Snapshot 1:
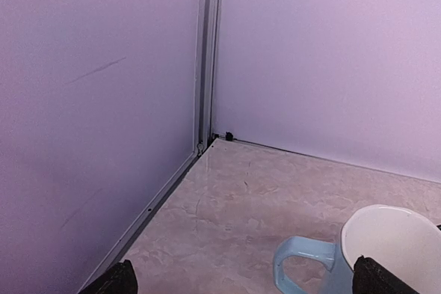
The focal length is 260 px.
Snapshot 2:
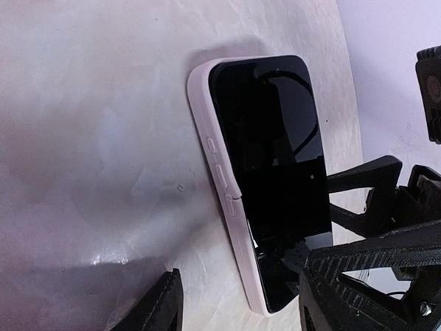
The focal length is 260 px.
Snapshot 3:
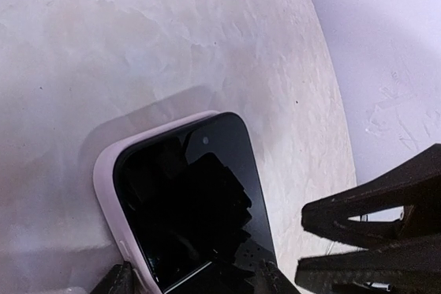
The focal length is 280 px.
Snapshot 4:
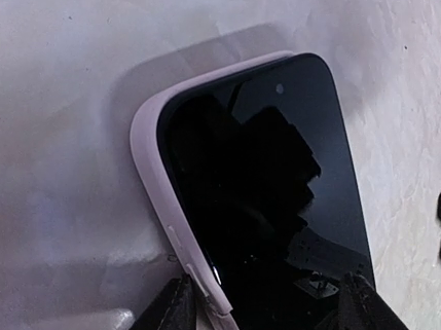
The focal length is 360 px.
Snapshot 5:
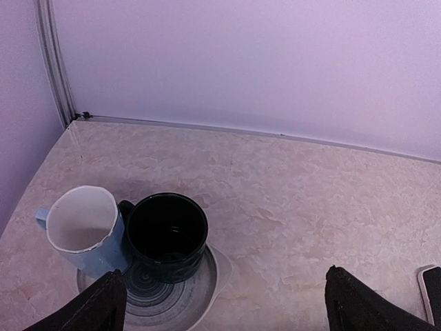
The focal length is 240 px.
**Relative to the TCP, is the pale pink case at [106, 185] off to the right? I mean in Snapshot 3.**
no

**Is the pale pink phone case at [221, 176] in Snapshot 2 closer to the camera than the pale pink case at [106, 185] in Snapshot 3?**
no

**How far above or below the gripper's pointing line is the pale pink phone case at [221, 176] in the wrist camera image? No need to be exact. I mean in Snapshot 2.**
3 centimetres up

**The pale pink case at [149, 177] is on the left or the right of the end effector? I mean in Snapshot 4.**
left

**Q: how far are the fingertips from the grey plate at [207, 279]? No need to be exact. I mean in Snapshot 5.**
22 centimetres

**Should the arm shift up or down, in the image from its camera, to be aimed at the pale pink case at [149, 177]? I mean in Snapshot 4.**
up

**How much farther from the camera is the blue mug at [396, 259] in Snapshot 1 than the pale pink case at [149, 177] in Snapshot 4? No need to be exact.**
7 centimetres

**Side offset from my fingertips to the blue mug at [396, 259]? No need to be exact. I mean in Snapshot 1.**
12 centimetres to the right

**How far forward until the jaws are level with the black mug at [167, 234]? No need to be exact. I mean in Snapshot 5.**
18 centimetres

